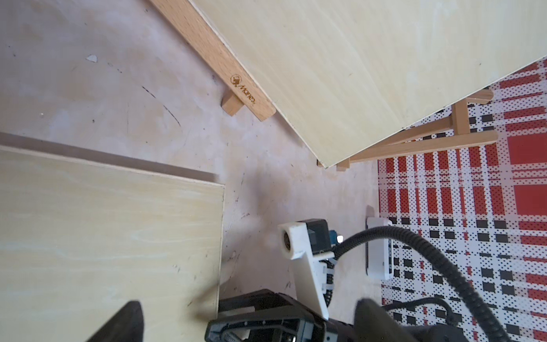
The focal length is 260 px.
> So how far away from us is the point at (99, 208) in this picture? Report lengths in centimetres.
Around 18.1 cm
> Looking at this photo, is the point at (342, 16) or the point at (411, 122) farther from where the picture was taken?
The point at (411, 122)
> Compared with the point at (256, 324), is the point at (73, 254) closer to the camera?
Yes
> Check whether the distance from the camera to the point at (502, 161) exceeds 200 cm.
No
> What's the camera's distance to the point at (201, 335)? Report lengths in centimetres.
Around 24.8 cm
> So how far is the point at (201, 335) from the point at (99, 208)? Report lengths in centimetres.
Around 14.9 cm
